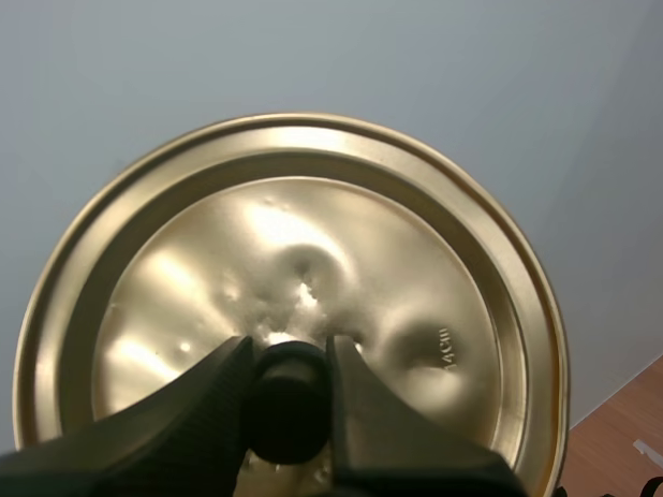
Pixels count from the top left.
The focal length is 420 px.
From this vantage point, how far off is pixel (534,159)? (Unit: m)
Looks like 0.389 meters.

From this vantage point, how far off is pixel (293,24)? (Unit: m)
Looks like 0.291 meters.

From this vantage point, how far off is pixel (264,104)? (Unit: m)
Looks like 0.299 meters.

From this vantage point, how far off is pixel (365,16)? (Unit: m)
Looks like 0.302 meters.

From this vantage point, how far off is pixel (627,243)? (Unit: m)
Looks like 0.475 meters.

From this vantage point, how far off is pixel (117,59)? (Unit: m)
Looks like 0.269 meters.

